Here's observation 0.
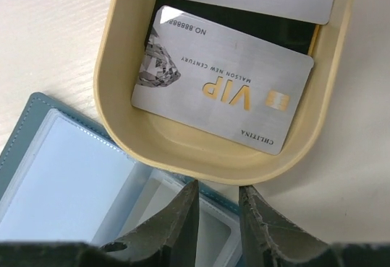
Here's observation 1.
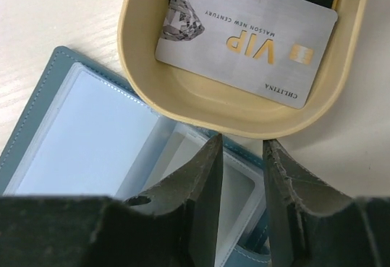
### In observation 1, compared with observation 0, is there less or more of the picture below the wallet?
More

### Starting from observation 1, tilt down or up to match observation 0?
Up

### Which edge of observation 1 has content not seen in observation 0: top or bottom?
Bottom

